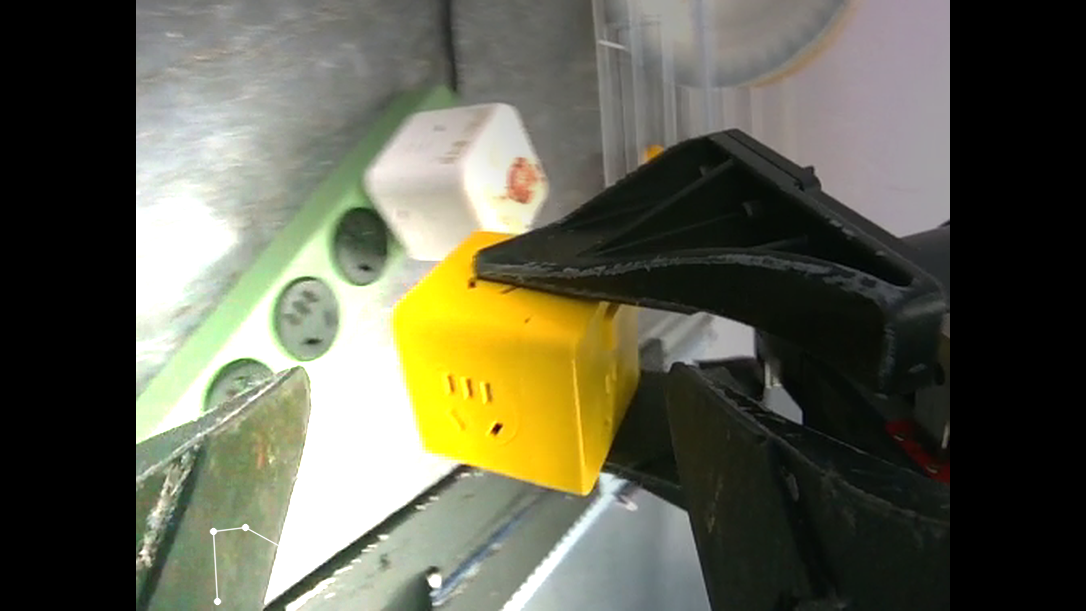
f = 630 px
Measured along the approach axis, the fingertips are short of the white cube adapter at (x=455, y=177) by 12 cm.
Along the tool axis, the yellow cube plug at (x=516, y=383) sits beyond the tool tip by 1 cm.
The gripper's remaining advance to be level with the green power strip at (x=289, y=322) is 8 cm.
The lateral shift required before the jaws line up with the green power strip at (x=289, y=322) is 8 cm left.
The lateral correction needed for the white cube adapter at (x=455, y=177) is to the left.
